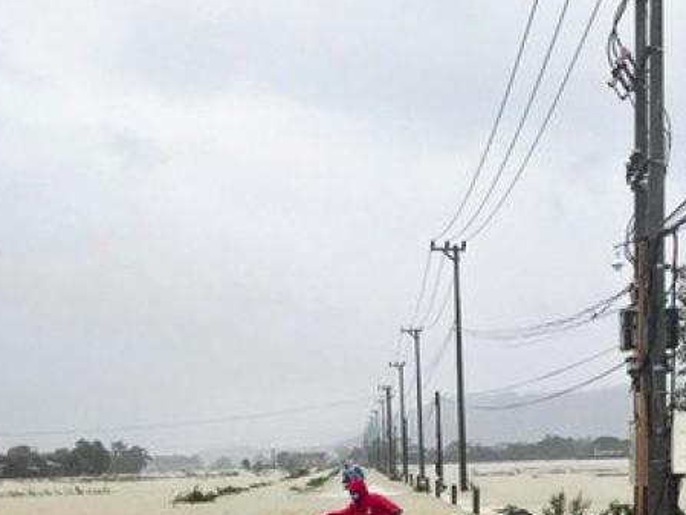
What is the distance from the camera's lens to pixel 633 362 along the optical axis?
22.8 m

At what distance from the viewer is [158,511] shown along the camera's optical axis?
47.6 m

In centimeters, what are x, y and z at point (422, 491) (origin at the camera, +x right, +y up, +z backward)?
(365, -1075, -5579)

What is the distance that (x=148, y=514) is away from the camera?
44.5 meters

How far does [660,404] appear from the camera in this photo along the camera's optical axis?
21522 mm

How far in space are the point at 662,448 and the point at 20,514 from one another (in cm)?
3232

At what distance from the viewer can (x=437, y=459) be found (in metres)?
61.7

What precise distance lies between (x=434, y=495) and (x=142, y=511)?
11.8 metres

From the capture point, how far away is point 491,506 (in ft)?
131

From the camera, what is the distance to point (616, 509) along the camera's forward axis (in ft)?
77.1

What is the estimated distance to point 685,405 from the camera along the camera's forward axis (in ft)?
82.0

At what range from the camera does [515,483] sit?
71642 millimetres

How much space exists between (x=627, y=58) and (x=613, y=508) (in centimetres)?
862

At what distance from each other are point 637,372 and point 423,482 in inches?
1439

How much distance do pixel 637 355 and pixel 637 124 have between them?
428 centimetres

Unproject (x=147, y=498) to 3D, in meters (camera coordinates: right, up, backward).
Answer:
(-10.55, -13.02, -65.18)

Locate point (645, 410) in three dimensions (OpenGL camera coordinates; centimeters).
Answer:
(538, -272, -2172)

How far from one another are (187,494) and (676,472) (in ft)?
173
